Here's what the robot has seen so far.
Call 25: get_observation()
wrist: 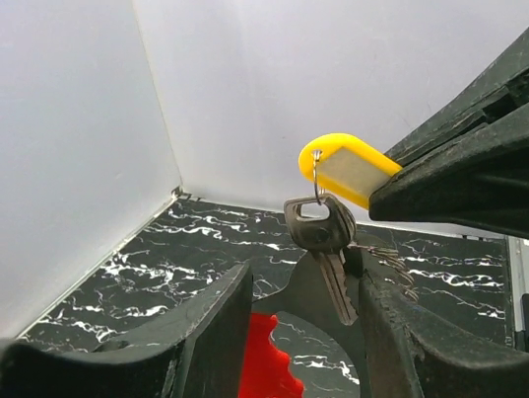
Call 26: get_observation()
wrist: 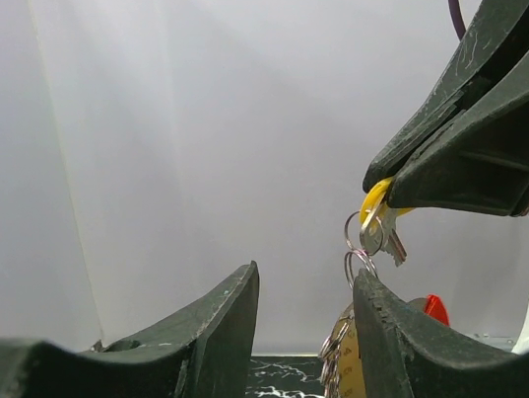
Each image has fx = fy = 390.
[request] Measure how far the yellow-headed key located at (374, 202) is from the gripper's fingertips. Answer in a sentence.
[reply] The straight-line distance between the gripper tips and the yellow-headed key located at (374, 202) is 39 mm.
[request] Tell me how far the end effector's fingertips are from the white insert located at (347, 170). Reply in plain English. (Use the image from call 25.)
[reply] Distance from the fingertips to the white insert located at (347, 170): 48 mm.
